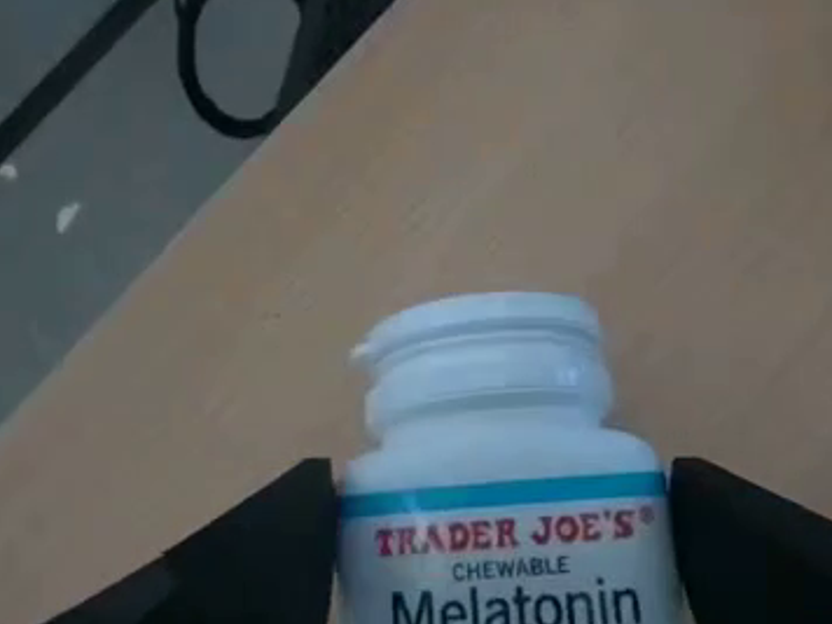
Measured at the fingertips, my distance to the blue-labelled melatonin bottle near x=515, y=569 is 2.1cm.
